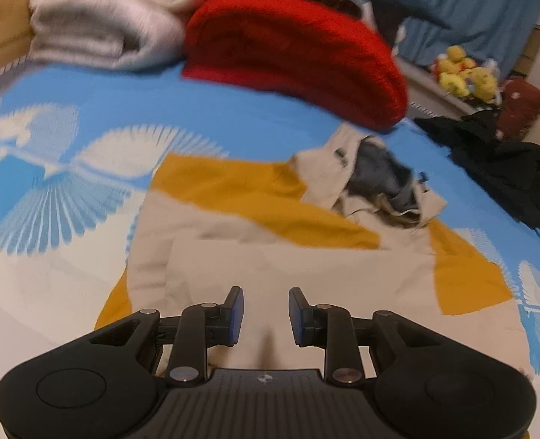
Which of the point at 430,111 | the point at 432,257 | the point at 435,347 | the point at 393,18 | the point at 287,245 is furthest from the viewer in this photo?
the point at 430,111

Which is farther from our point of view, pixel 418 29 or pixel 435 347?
pixel 418 29

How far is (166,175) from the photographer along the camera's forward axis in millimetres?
302

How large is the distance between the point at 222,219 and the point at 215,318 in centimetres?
18.4

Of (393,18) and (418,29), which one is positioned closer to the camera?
(393,18)

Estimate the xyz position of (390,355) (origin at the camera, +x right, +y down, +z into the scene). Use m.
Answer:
(0.035, 0.039, 0.067)

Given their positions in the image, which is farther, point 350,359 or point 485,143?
point 485,143

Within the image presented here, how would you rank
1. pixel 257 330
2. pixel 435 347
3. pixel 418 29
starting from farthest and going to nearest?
pixel 418 29, pixel 257 330, pixel 435 347

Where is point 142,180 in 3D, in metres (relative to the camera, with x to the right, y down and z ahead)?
(-0.171, -0.053, 0.342)

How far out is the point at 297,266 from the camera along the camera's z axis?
28.3 centimetres

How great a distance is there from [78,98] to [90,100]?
0.124 feet

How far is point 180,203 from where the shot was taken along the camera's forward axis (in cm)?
28.4

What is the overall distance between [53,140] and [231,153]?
0.315 m

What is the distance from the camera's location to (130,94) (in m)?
0.486

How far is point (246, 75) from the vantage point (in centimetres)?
59.1

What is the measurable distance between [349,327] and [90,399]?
79 mm

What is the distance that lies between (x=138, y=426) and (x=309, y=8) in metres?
0.693

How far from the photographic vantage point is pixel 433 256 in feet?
1.137

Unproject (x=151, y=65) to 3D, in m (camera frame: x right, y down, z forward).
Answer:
(-0.289, -0.379, 0.557)

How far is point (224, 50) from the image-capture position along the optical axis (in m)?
0.548

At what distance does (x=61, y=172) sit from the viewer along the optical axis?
1.007 feet

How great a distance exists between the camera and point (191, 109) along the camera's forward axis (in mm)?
494

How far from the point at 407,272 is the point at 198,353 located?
0.317 m
